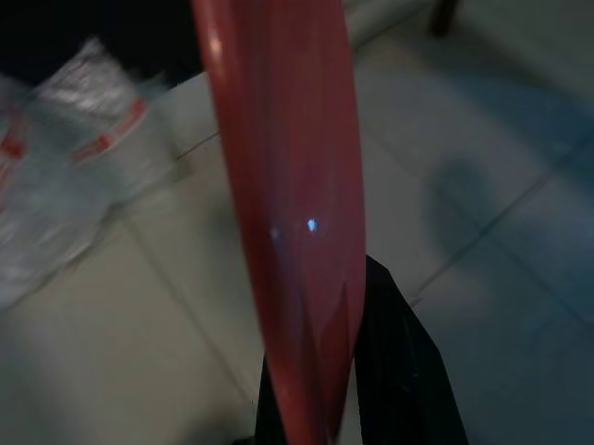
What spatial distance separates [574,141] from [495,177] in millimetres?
190

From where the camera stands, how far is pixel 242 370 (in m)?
0.659

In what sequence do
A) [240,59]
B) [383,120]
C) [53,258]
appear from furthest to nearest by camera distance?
[383,120] → [53,258] → [240,59]

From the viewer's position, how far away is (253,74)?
0.070 meters

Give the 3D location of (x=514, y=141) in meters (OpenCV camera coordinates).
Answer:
(0.472, -0.175, 0.834)

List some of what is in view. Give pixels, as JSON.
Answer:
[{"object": "red plate", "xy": [288, 186]}]

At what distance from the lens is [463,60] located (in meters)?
0.888

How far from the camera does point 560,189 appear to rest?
0.808 meters

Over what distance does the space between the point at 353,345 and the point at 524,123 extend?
3.086 ft

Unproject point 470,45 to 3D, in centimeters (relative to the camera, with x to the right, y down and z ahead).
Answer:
(40.6, -41.2, 89.6)

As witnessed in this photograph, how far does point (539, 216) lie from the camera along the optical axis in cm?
79.5

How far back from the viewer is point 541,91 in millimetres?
851

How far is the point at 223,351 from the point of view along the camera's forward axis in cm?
67.9

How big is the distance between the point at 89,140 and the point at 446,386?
86.3cm

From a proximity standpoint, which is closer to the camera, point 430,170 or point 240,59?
point 240,59

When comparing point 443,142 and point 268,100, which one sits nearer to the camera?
point 268,100

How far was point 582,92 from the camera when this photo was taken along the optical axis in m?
0.841

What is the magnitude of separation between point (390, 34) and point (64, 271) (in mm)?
908
